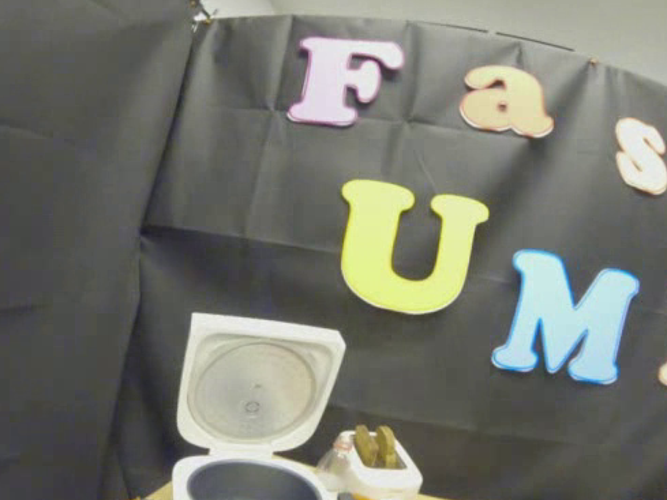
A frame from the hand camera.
Quick check: how far is point column 449, row 205 from point column 366, row 27 (mm)? -> Just about 710 millimetres.
How much more remote from the camera is point column 218, row 42 than point column 487, row 410 (mm)? -> Around 328 millimetres deeper.
Is point column 449, row 205 at less than 500 millimetres from the camera? Write 1 for yes and 0 for no. -> 0
From where this photo was taken, how far away is point column 554, row 85 (mm)? -> Around 1059 millimetres.
Guess how far point column 72, row 160 is from the lens. [mm] -> 868 millimetres, roughly.
Point column 366, row 27 — depth (mm)? -> 1224 millimetres.
How far off is point column 330, row 255 from whoever took this picture (mm)? -> Depth: 1108 millimetres.
